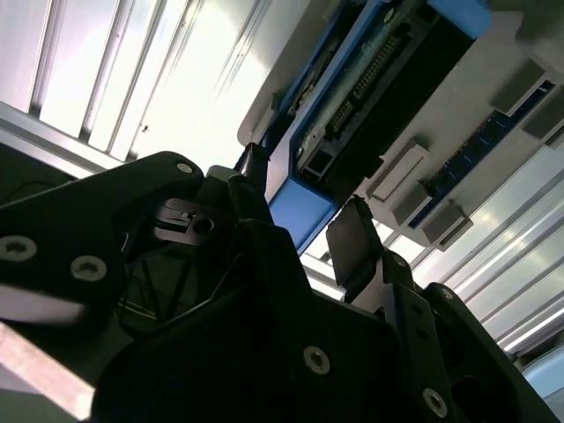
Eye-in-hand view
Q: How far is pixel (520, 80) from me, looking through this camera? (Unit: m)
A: approx. 0.241 metres
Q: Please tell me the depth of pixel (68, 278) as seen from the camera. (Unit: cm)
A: approx. 5.9 centimetres
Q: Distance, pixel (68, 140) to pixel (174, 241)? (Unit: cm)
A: approx. 24.2 centimetres
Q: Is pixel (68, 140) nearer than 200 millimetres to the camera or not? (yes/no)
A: no
